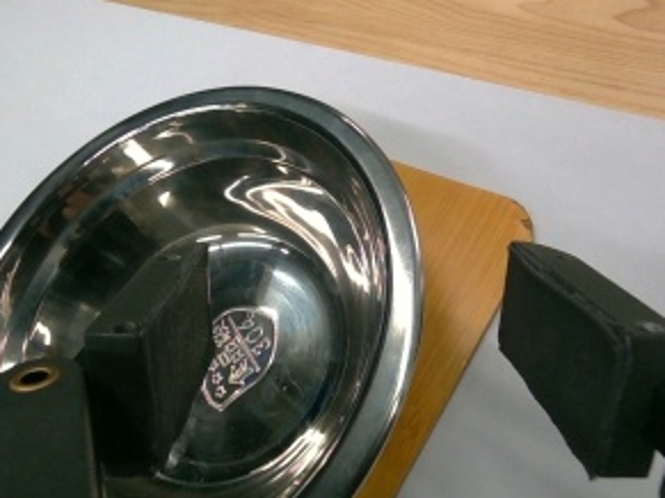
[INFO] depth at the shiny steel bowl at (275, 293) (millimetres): 159
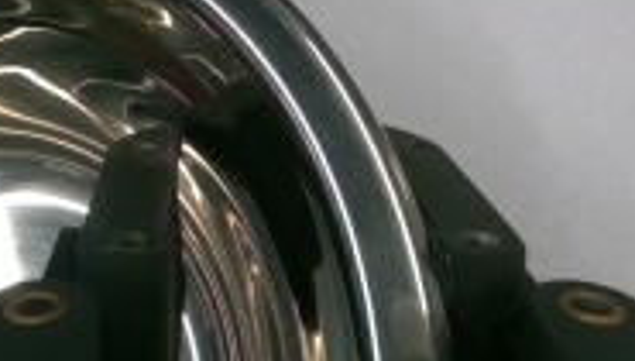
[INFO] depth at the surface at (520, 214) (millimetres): 120
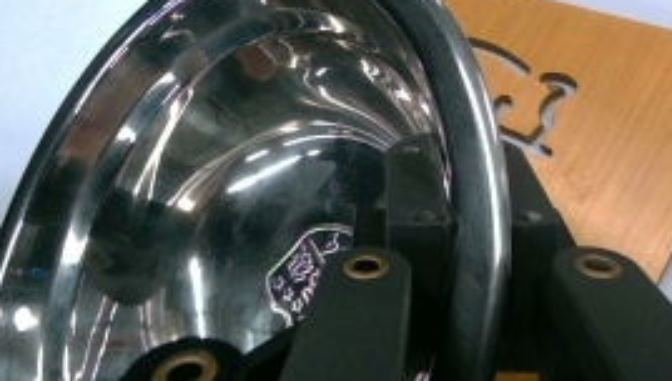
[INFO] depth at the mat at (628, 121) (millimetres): 126
